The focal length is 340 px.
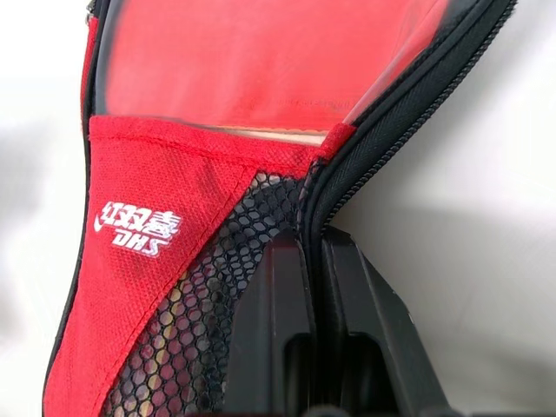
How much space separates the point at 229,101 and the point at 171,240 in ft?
0.186

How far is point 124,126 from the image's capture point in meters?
0.132

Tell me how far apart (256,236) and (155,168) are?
0.150 feet

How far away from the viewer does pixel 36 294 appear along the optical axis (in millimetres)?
185

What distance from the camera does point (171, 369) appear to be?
0.095m

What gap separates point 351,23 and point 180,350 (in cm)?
11.1

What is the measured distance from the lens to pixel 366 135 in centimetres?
8.1

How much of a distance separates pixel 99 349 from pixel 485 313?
0.113 metres

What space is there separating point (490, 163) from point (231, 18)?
10.5cm

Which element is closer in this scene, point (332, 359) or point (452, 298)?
point (332, 359)

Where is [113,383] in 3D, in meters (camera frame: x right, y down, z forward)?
(-0.045, 0.050, 0.097)

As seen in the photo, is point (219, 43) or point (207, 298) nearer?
point (207, 298)

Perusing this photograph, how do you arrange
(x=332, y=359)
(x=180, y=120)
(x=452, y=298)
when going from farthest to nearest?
(x=180, y=120)
(x=452, y=298)
(x=332, y=359)

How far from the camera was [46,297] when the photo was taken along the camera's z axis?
0.598 feet

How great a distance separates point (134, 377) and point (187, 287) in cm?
2.8

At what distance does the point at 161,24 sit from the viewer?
5.98 inches

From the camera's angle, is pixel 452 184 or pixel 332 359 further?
pixel 452 184

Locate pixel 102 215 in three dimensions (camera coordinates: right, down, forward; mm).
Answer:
(-62, 3, 124)

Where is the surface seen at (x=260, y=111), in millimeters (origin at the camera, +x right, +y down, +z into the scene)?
(-4, -35, 124)

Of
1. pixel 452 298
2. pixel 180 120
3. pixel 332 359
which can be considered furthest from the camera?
pixel 180 120

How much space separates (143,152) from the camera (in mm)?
124

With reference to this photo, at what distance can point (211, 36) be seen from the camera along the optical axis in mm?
138

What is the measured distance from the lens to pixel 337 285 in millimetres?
69
